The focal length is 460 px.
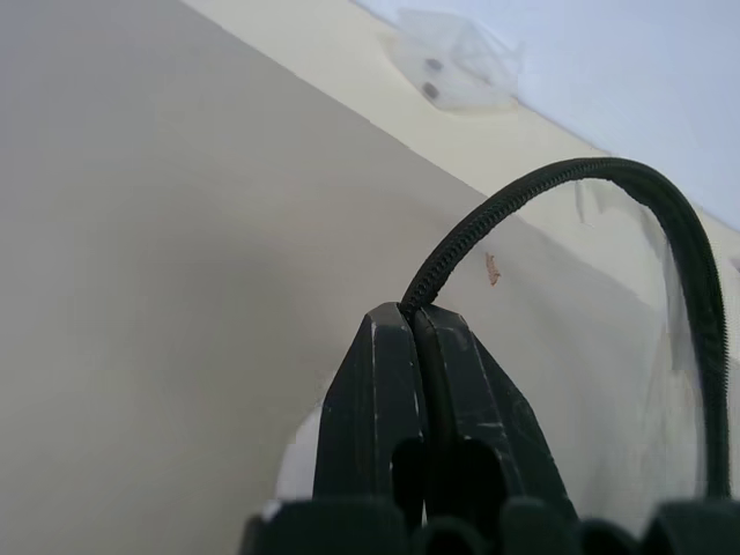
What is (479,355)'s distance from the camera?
73mm

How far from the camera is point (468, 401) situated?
0.065 meters

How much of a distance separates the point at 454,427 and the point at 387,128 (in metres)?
0.328

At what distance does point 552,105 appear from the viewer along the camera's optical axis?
0.453 metres

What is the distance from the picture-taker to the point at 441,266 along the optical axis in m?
0.093

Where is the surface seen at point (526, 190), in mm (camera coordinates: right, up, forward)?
(33, 19, 96)

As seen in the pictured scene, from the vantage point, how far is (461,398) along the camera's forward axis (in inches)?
2.55

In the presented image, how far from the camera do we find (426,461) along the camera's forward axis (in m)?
0.063

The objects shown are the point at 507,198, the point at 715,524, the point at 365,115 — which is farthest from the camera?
the point at 365,115

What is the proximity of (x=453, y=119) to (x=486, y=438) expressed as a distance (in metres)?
0.387

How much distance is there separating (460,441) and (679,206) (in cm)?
9.1

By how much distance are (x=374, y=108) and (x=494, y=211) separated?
0.304 meters

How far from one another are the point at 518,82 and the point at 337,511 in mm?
487

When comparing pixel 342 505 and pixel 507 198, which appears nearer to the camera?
pixel 342 505

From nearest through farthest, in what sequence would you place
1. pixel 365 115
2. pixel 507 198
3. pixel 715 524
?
1. pixel 715 524
2. pixel 507 198
3. pixel 365 115

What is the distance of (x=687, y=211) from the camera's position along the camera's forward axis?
0.113 meters

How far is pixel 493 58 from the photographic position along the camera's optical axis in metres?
0.449

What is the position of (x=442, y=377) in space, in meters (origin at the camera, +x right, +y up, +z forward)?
(0.011, -0.015, 0.068)

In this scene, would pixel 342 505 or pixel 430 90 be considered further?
pixel 430 90

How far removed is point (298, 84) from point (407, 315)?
0.310 m

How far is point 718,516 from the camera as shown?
2.02 inches

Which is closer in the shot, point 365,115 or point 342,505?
point 342,505

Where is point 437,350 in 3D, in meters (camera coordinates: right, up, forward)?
(0.011, -0.011, 0.073)
